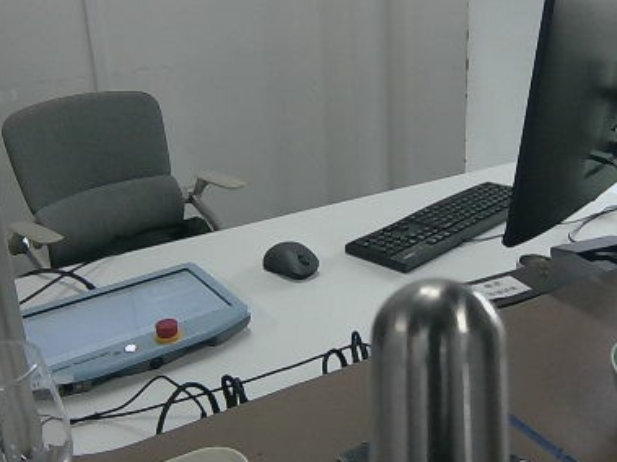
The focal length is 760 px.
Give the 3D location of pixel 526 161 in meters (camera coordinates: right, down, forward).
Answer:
(0.265, -0.084, 0.901)

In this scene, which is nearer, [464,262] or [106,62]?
[464,262]

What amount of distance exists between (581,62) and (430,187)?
734 mm

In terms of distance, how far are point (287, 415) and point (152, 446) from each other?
12.2cm

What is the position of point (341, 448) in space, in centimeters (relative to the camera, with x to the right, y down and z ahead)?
(2.9, 18.9, 66.6)

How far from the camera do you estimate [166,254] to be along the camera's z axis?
4.481 feet

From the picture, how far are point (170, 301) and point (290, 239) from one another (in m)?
0.334

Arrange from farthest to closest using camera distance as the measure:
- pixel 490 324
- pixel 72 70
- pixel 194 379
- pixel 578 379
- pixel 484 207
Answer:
pixel 72 70
pixel 484 207
pixel 194 379
pixel 578 379
pixel 490 324

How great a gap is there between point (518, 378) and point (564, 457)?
0.126 m

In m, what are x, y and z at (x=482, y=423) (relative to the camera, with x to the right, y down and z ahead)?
(0.025, 0.028, 0.107)

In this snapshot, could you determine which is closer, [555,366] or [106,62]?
[555,366]

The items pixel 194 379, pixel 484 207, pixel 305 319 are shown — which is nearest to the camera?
pixel 194 379

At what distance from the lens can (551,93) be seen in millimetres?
890

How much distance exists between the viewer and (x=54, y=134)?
6.937 feet

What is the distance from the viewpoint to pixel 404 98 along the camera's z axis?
102.32 inches

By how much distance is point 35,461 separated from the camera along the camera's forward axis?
45.2cm

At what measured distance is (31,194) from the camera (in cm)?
208.9

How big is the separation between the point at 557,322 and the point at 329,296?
41.3 centimetres

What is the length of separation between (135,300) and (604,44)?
756 millimetres

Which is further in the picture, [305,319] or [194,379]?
[305,319]

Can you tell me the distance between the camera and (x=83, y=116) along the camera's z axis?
7.073 ft

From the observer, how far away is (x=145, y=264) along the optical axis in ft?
4.349

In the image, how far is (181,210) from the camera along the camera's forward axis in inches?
90.40
